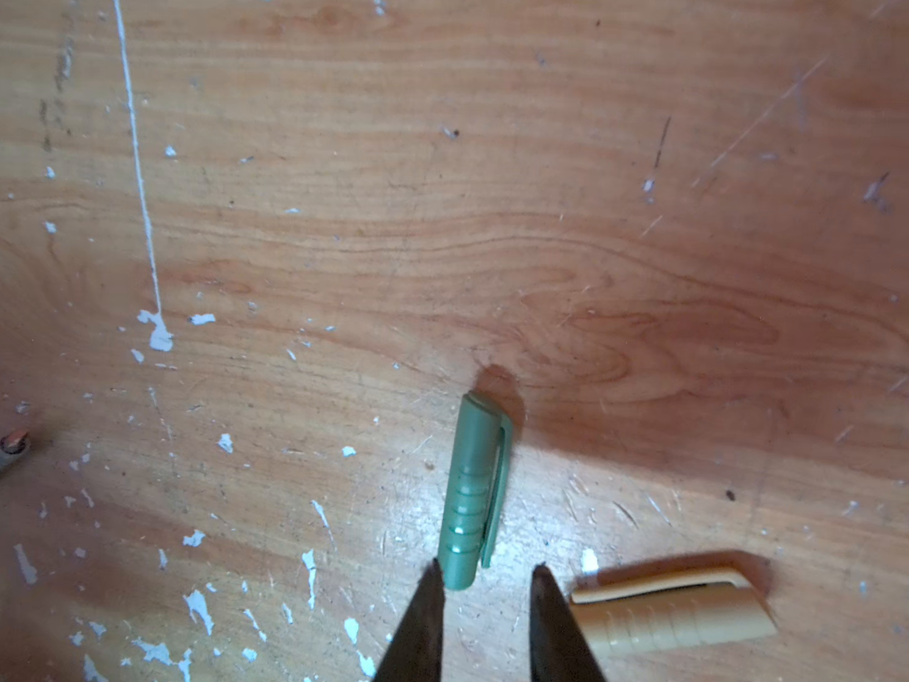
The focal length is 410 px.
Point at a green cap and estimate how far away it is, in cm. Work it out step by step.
Pixel: (476, 489)
Edges: (462, 590), (489, 400)
Size in the image = sqrt((489 - 462)^2 + (590 - 400)^2) = 192 px
Real size: about 6.0 cm
Depth = focal length * real size / size in the image = 410 * 6.0 / 192 = 12.8 cm
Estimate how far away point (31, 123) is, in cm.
15.0
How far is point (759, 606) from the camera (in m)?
0.110
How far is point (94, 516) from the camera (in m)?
0.175
